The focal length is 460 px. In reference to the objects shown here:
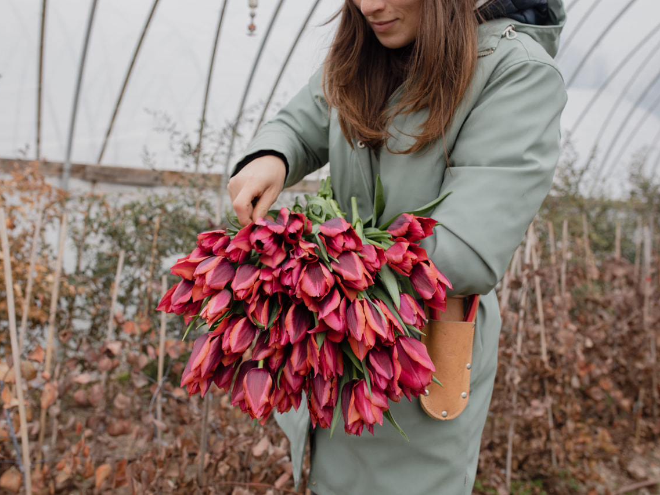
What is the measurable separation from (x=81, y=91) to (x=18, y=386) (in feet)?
13.9

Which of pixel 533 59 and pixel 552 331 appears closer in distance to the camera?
pixel 533 59

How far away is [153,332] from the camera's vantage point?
2436mm

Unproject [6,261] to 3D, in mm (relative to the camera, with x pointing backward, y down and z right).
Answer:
(-1356, 42, -984)

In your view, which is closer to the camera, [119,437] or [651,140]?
[119,437]

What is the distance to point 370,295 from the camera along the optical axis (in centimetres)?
64

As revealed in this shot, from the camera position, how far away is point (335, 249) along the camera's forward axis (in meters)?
0.61

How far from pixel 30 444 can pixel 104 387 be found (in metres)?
0.41

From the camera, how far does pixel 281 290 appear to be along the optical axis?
595mm

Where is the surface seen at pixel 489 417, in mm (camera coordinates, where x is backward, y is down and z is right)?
(-2663, 984, 919)

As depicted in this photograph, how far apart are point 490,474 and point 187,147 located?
2403 mm

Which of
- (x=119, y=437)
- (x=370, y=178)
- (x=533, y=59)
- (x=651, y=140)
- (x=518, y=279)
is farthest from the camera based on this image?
(x=651, y=140)

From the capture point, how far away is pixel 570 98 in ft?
23.6

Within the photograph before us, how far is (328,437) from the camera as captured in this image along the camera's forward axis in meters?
0.93

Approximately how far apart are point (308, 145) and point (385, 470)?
69cm

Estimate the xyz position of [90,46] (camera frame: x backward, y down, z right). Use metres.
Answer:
(-4.54, -2.03, -2.43)

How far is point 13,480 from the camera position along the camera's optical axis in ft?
4.70

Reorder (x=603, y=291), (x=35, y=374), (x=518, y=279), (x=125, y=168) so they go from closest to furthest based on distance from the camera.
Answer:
(x=35, y=374) < (x=518, y=279) < (x=603, y=291) < (x=125, y=168)

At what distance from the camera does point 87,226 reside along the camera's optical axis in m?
2.86

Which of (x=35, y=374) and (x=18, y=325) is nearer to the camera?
(x=35, y=374)

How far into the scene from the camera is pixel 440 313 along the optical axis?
2.60ft

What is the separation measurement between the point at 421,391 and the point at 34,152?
5.39 meters

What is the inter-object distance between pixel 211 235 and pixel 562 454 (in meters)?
2.52
